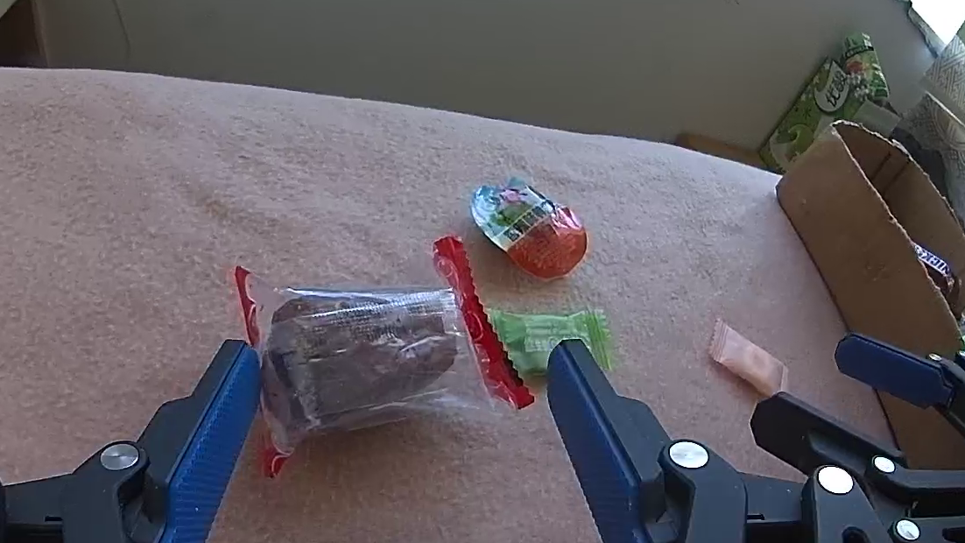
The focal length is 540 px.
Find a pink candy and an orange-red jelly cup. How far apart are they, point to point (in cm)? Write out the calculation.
Pink candy: at (748, 368), depth ≈ 18.5 cm
Orange-red jelly cup: at (531, 226), depth ≈ 19.0 cm
Difference across the image ≈ 11.5 cm
Depth difference = 19.0 - 18.5 = 0.5 cm
Straight-line distance = sqrt(difference across the image^2 + depth difference^2) = sqrt(11.5^2 + 0.5^2) = 11.5 cm
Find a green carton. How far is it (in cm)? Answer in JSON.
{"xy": [825, 99], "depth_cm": 72.1}
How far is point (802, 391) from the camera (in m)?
0.19
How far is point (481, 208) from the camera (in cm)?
19.5
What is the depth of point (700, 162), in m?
0.28
